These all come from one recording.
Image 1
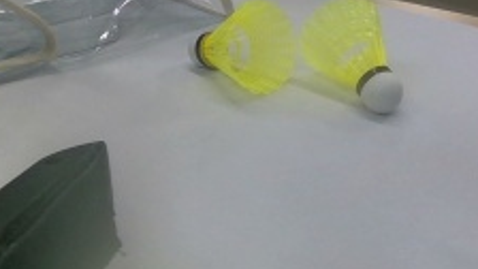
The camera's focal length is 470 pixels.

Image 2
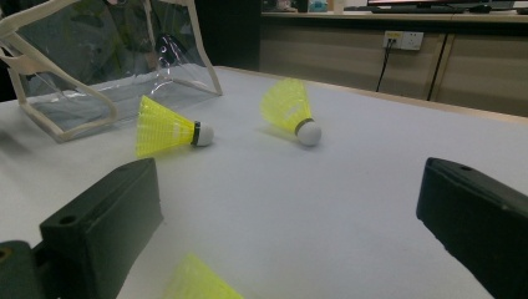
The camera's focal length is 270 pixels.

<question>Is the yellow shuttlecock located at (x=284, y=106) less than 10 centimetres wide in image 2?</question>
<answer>yes</answer>
